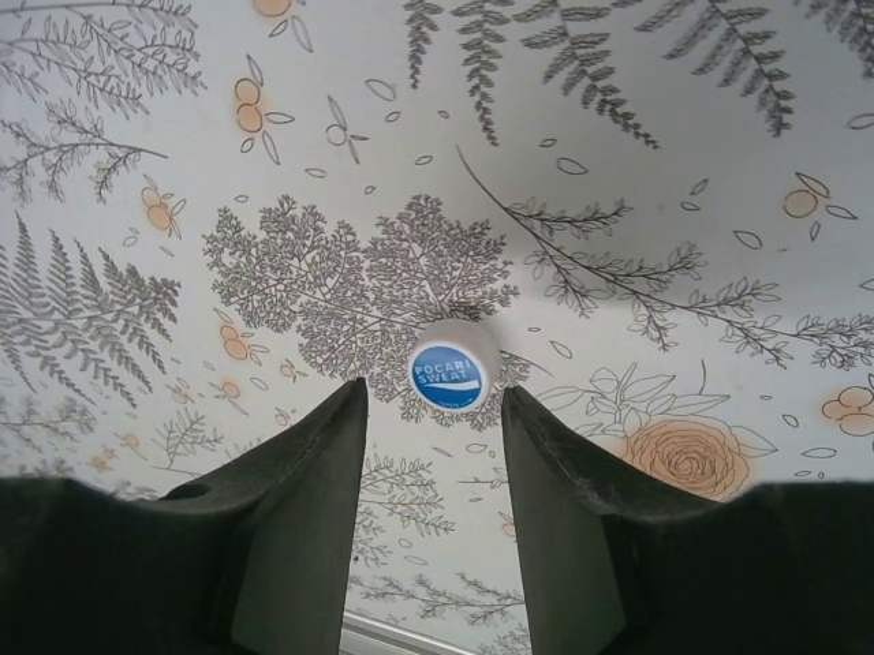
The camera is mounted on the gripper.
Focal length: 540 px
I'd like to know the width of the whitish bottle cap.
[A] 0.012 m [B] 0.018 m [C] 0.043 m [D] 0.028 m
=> D
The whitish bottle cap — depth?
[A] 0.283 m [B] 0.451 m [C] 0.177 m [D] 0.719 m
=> C
